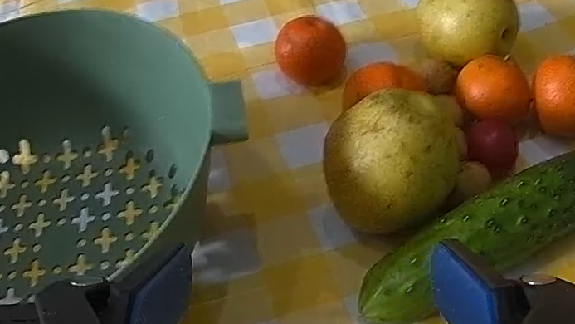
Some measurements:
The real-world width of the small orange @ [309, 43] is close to 0.04 metres.
